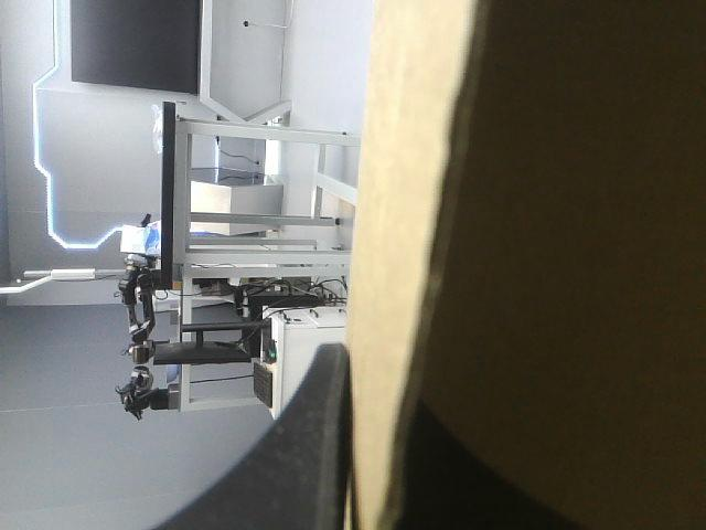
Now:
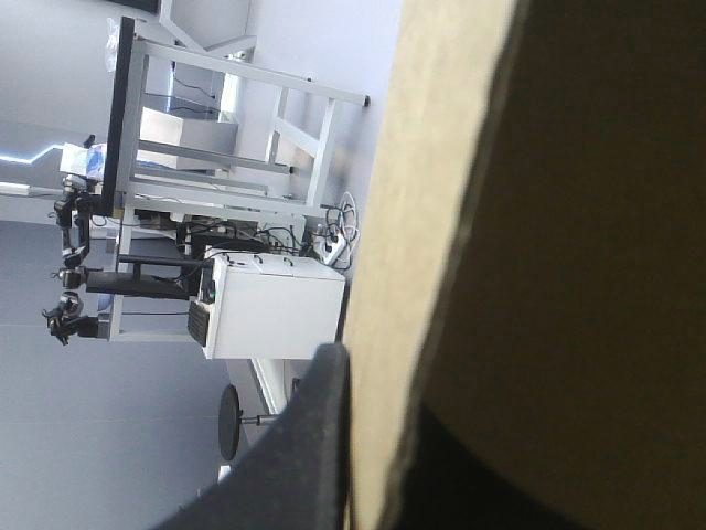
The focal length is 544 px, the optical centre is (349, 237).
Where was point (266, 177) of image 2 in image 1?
[314, 231]
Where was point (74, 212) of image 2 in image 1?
[137, 289]
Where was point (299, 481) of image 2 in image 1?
on the gripper
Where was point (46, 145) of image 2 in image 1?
[109, 229]
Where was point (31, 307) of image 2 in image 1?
[106, 385]
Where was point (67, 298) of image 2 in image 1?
[138, 373]
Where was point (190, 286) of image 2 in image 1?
[251, 348]
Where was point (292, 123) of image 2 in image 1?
[333, 176]
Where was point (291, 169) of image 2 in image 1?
[337, 221]
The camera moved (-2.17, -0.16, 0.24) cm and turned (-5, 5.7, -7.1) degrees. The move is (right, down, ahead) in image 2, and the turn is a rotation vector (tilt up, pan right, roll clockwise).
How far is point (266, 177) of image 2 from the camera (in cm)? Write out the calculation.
Match in image 1: (314, 231)
Lens distortion: small
Corrected for the turn = (314, 231) rotated by (5, -5.7, 7.1) degrees = (263, 175)
Shift in x = 263 - 266 = -3 px, too small to triangulate
Depth ≈ 360.3 cm
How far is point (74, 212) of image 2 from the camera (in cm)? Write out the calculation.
Match in image 1: (137, 289)
Lens distortion: small
Corrected for the turn = (137, 289) rotated by (5, -5.7, 7.1) degrees = (71, 212)
Shift in x = 71 - 74 = -3 px, too small to triangulate
Depth ≈ 254.9 cm
